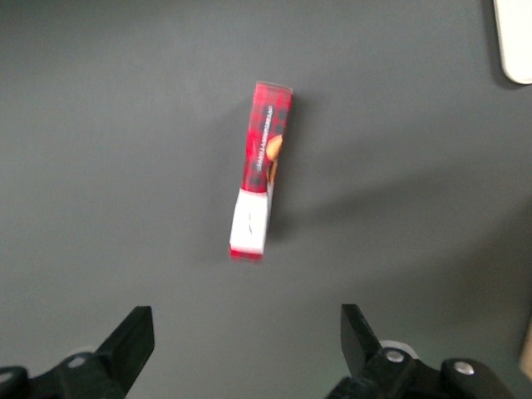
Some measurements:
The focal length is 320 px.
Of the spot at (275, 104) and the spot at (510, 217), the spot at (510, 217) is lower.
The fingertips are 12.5 inches off the table.
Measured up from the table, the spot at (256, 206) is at 3.3 inches.
